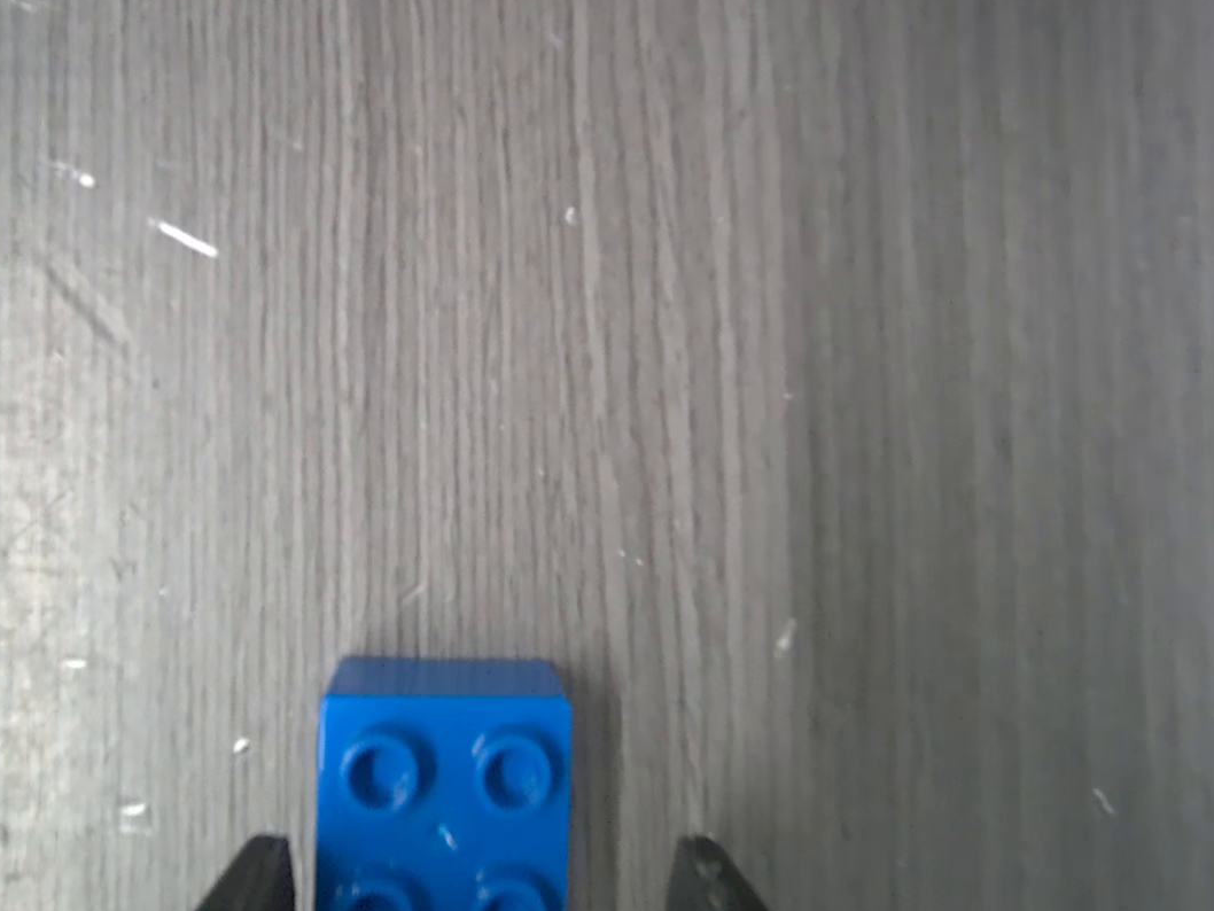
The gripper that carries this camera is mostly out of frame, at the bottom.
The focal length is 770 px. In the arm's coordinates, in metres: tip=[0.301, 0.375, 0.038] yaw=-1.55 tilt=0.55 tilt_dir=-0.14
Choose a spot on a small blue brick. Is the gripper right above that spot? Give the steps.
Small blue brick: pixel (443, 811)
Where the gripper would land: (510, 873)
Offset right in the image ≈ -0.008 m
Offset up in the image ≈ 0.008 m
Image right, in the arm's axes = (cos(yaw), sin(yaw)) = (cos(-1.55), sin(-1.55)) = (0.021, -1.000)
Image up, in the arm's axes = (-sin(yaw), cos(yaw)) = (1.000, 0.021)
Move = offset right × image right + offset up × image up = -0.008 × (0.021, -1.000) + 0.008 × (1.000, 0.021) = (0.008, 0.008) m
Target = tip + move = (0.301, 0.375) + (0.008, 0.008) = (0.309, 0.383) m
Distance to move = √(0.008² + 0.008²) = 0.011 m
Lined up (within 0.02 m)? 0.011 < 0.02, so yes
